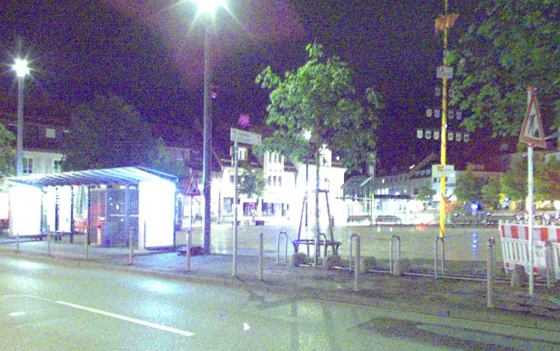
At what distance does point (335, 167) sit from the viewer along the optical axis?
66704 mm

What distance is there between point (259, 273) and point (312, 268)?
1.58m

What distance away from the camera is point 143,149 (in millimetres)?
32123

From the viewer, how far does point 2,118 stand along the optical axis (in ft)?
121

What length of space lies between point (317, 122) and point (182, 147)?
39.5 meters

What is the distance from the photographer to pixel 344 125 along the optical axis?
39.3 ft

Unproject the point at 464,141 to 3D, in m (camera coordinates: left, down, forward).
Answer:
(-8.94, -1.60, 24.95)

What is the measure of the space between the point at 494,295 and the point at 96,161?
92.7 ft

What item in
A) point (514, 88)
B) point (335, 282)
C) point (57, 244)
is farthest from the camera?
point (57, 244)

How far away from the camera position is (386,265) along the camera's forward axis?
11624 millimetres

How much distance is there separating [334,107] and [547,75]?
4183 millimetres

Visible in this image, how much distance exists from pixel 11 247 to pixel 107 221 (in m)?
3.73

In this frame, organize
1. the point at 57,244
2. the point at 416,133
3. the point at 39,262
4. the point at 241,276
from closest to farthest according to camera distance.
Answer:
1. the point at 241,276
2. the point at 39,262
3. the point at 57,244
4. the point at 416,133

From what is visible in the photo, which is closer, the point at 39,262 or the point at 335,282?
the point at 335,282

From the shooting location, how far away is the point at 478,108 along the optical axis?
9821 mm

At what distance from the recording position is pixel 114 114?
32.4 metres

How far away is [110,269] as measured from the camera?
1094cm

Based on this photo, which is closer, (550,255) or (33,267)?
(550,255)

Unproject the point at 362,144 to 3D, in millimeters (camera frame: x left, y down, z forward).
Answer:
(-1958, -710, 11888)

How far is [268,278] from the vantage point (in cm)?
941

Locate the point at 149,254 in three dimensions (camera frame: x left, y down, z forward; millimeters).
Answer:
(3956, 2334, 13844)

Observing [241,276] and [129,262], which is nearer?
[241,276]

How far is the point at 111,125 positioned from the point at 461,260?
24829 millimetres
